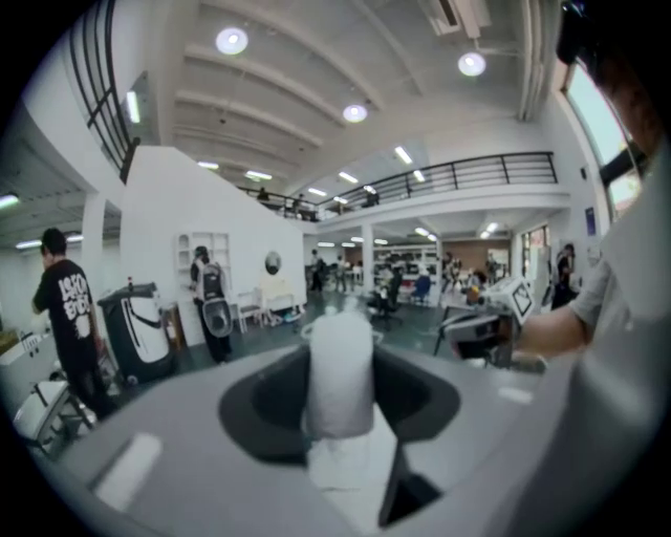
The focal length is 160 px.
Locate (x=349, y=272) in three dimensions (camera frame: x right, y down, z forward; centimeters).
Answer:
(68.4, 11.1, 774.6)

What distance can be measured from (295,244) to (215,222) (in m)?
1.872

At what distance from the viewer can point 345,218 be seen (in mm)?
4956

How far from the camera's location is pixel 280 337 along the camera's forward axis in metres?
2.405

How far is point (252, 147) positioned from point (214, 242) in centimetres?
473.5

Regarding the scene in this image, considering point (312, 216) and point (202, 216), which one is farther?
point (312, 216)

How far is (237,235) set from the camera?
109.51 inches

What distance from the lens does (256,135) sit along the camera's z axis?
171.56 inches

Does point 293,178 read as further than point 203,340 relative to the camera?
Yes

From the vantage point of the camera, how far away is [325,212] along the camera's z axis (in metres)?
6.257

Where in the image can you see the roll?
(340,368)

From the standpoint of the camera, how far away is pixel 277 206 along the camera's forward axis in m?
5.164

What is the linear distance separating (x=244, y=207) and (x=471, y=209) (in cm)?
476.0

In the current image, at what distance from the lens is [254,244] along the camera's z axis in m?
3.050

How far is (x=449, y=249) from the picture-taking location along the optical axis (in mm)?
7208

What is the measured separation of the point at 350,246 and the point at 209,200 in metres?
6.544

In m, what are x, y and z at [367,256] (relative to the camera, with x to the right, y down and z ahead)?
(0.930, -0.397, 4.570)
